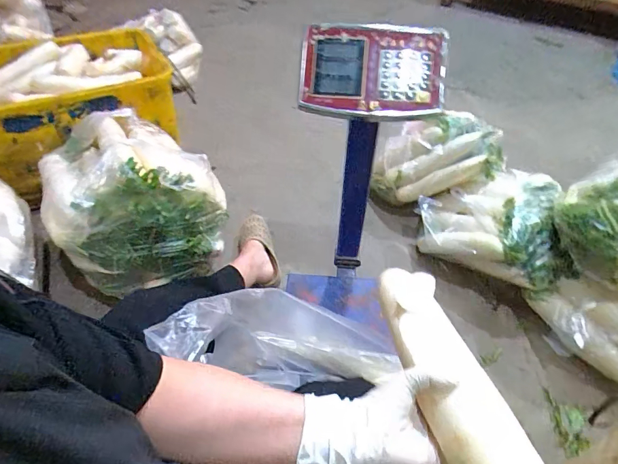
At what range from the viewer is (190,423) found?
344 mm

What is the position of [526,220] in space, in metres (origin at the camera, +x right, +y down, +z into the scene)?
(0.540, -0.030, 0.945)

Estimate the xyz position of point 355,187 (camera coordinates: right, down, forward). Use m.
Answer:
(0.109, -0.105, 0.899)

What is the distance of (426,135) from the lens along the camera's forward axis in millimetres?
1109

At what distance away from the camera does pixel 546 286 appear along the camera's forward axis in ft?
3.071

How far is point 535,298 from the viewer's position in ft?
3.112

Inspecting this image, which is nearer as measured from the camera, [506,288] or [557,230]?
[557,230]

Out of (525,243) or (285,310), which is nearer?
(285,310)

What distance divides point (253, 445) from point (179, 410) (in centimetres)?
7.4

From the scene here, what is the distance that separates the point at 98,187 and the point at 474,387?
0.713 meters

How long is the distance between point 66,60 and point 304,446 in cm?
132.1

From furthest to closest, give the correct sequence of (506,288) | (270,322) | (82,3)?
1. (82,3)
2. (506,288)
3. (270,322)

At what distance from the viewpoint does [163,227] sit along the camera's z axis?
0.813m

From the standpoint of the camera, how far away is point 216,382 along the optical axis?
368 millimetres

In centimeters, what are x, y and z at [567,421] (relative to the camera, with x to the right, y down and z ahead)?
(56.2, 41.2, 83.0)

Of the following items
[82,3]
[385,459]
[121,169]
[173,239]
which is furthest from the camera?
[82,3]

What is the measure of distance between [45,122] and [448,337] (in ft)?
3.611

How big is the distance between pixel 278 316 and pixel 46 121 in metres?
0.847

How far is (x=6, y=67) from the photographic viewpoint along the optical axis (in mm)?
1121

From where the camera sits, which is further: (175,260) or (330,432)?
(175,260)

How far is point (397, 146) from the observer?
120.1cm

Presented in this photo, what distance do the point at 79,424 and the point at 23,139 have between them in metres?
1.061

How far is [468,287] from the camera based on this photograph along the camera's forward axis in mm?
1074
